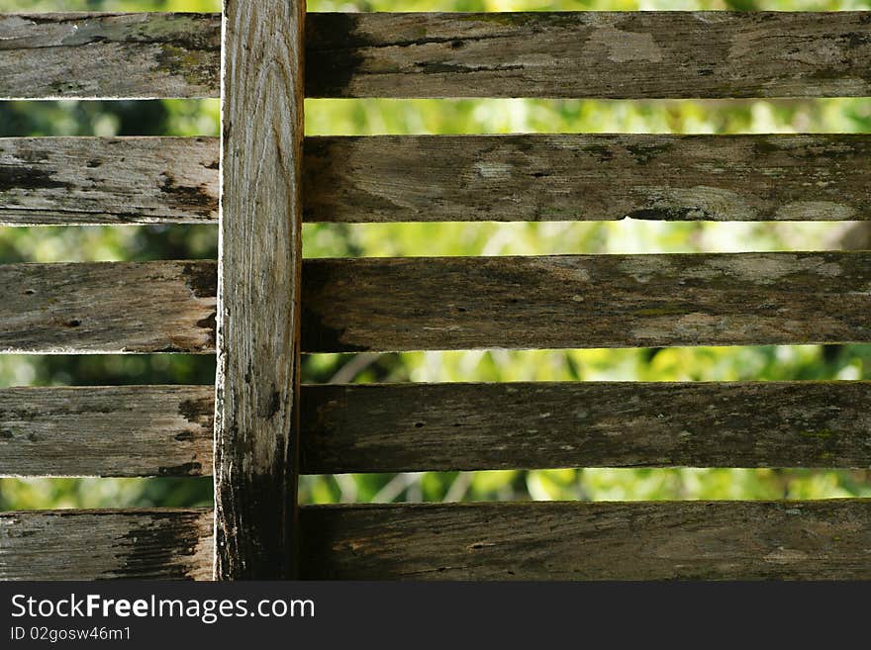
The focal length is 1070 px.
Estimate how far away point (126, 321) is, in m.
0.847
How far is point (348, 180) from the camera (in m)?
0.856
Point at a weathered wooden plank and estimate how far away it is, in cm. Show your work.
Pixel: (457, 53)
Opposite edges: (0, 59), (867, 53)
Apparent span = √((867 - 0)² + (59 - 53)²) = 867 px
True span ≈ 70.0 cm
Depth = focal length · true span / apparent span = 1070 · 70.0 / 867 = 86.4 cm
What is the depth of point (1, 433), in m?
0.851
